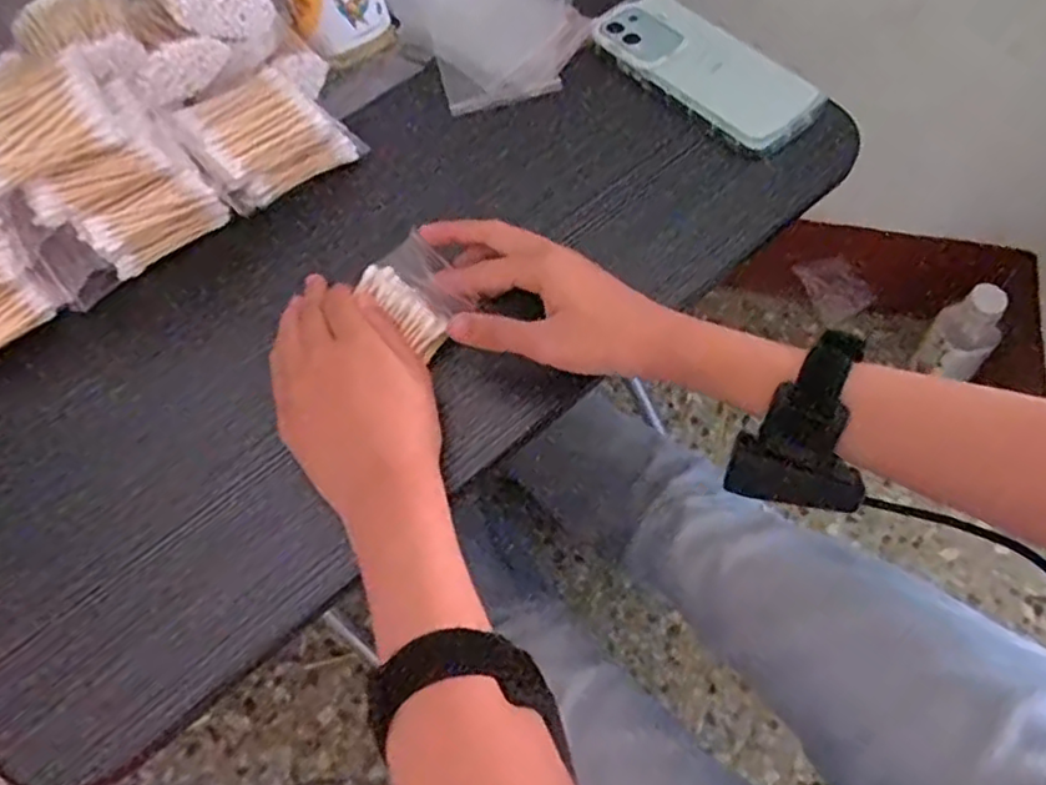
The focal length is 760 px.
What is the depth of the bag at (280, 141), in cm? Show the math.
Opposite edges: (170, 115), (365, 150)
Real span ≈ 12.3 cm
Span in the image = sqrt((365 - 170)^2 + (150 - 115)^2) = 198 px
Depth = focal length * real span / span in the image = 760 * 12.3 / 198 = 47.2 cm
